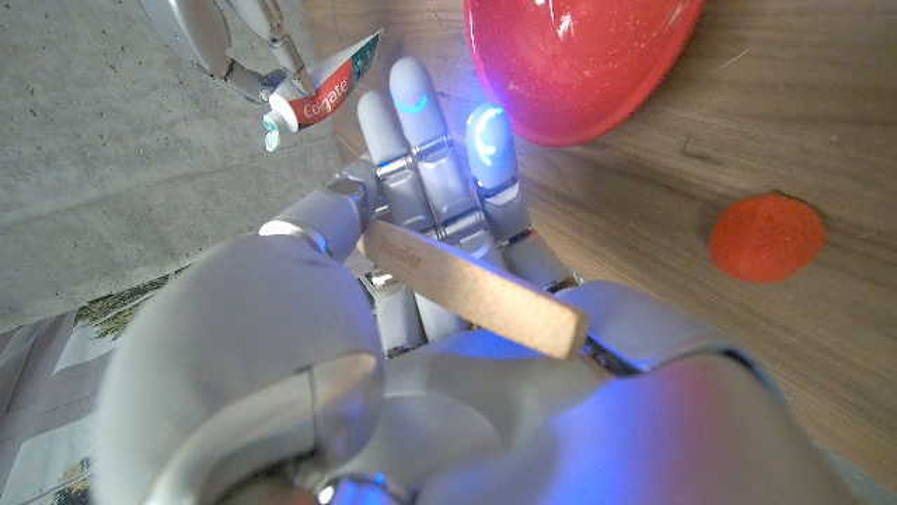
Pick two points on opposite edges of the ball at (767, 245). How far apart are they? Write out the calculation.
Actual size ≈ 4.3 cm
Opposite edges: (767, 192), (767, 282)
Size in the image = 282 − 192 = 90 px
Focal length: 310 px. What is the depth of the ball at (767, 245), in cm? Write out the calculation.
Distance from the camera = focal length × actual size / size in the image = 310 × 4.3 / 90 = 14.8 cm
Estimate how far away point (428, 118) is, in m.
0.12
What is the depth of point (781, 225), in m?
0.15
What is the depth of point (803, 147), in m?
0.15
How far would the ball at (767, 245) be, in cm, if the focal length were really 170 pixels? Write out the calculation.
Distance from the camera = focal length × actual size / size in the image = 170 × 4.3 / 90 = 8.1 cm
